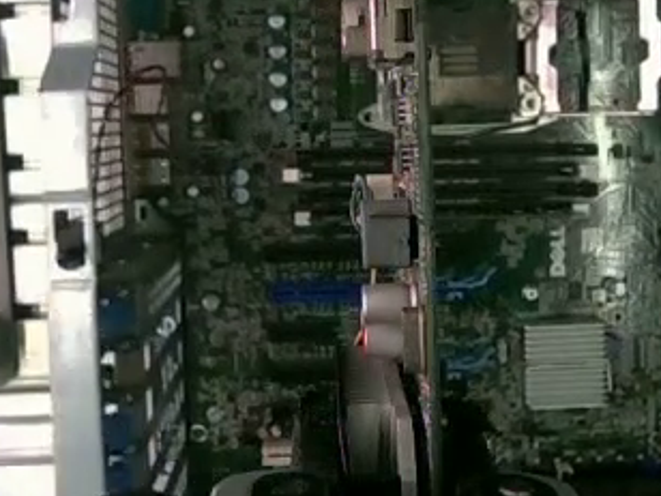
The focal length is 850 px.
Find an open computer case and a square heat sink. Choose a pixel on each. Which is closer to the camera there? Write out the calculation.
Open computer case: pixel (82, 74), depth: about 28.2 cm
Square heat sink: pixel (565, 361), depth: about 43.7 cm
Compare the depths: 28.2 < 43.7
Closer: open computer case
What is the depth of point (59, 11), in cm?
29.1
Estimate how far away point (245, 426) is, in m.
0.44
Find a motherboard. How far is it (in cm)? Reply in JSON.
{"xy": [222, 134], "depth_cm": 42.8}
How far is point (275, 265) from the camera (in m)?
0.43
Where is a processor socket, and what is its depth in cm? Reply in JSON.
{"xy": [490, 61], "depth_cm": 42.9}
